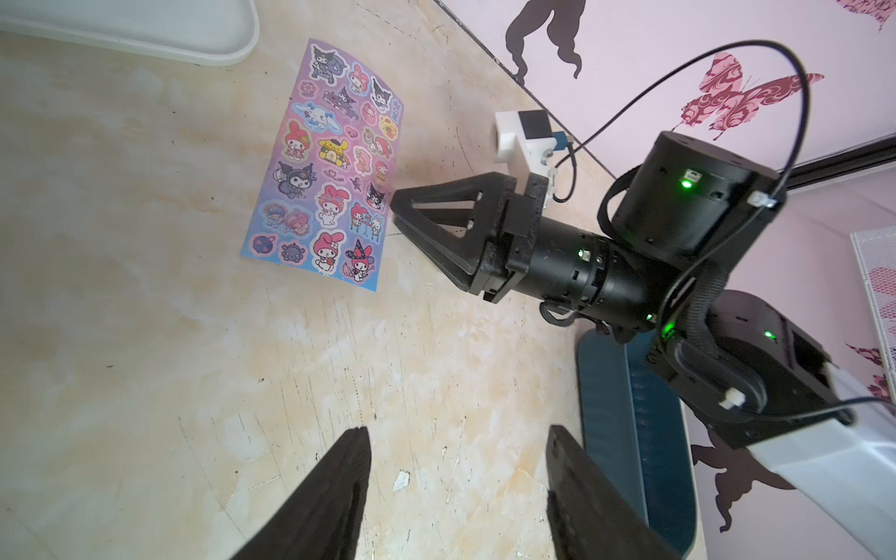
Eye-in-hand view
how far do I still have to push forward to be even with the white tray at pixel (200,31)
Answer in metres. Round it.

0.16 metres

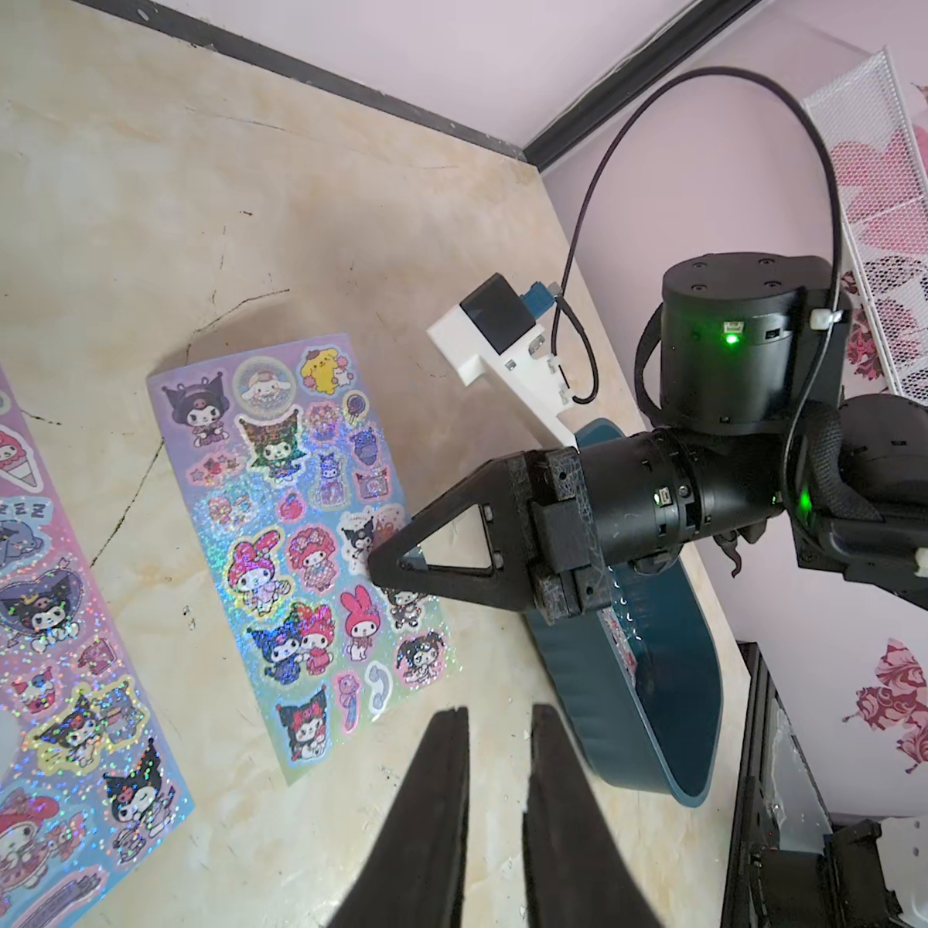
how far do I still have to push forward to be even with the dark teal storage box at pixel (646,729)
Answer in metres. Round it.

0.15 metres

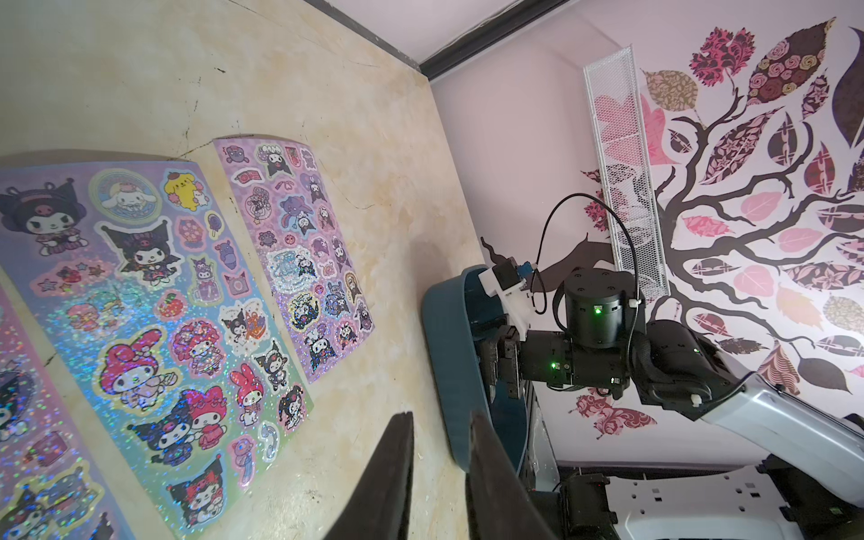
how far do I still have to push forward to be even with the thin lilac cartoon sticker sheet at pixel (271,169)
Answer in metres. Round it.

0.17 metres

